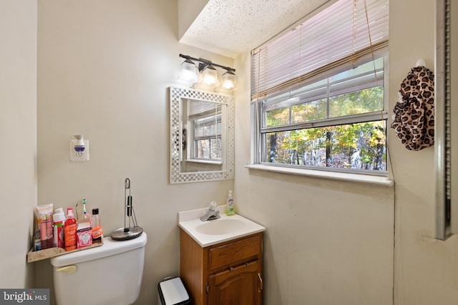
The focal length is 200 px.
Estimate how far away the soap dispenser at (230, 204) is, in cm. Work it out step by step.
Edge pixels: (230, 190), (230, 215)
True span ≈ 23.2 cm
Apparent span = 215 − 190 = 25 px
Distance = focal length × true span ÷ apparent span = 200 × 23.2 ÷ 25 = 185.6 cm
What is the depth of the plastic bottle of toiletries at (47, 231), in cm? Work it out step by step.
Edge pixels: (45, 214), (47, 248)
True span ≈ 18.4 cm
Apparent span = √((47 − 45)² + (248 − 214)²) = 34 px
Distance = focal length × true span ÷ apparent span = 200 × 18.4 ÷ 34 = 108.2 cm
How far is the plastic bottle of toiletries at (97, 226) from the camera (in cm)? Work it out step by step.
Edge pixels: (95, 208), (97, 240)
True span ≈ 20.2 cm
Apparent span = √((97 − 95)² + (240 − 208)²) = 32 px
Distance = focal length × true span ÷ apparent span = 200 × 20.2 ÷ 32 = 126.2 cm
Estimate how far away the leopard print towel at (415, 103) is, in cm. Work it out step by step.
Edge pixels: (414, 66), (414, 151)
True span ≈ 32.2 cm
Apparent span = 151 − 66 = 85 px
Distance = focal length × true span ÷ apparent span = 200 × 32.2 ÷ 85 = 75.8 cm
